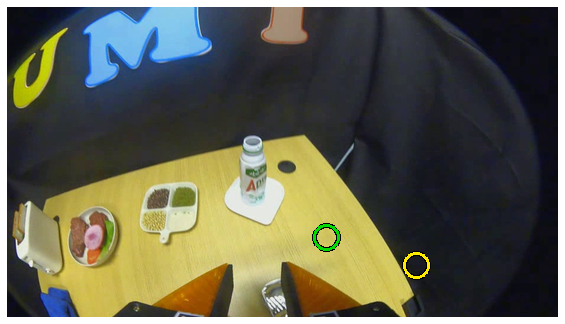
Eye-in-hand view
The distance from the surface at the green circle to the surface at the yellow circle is 62.2 cm.
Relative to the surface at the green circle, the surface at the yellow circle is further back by 17.1 cm.
